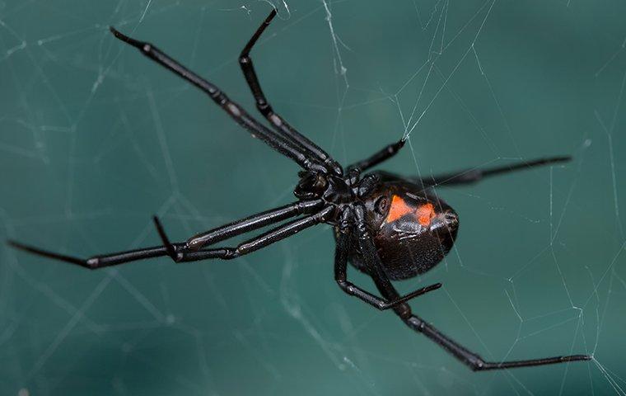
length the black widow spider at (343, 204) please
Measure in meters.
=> Somewhere around 0.038m.
